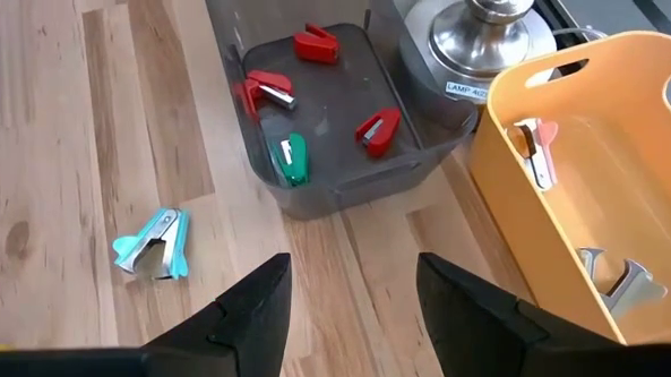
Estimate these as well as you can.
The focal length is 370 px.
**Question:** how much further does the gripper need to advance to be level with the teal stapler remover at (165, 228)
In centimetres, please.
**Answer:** ~14.6 centimetres

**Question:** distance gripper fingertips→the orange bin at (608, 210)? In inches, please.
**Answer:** ~10.3 inches

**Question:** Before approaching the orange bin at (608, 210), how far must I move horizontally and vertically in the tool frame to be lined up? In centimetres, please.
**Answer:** right: 20.3 centimetres; down: 4.4 centimetres

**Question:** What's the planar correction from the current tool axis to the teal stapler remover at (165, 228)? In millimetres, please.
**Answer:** left: 127 millimetres; down: 53 millimetres

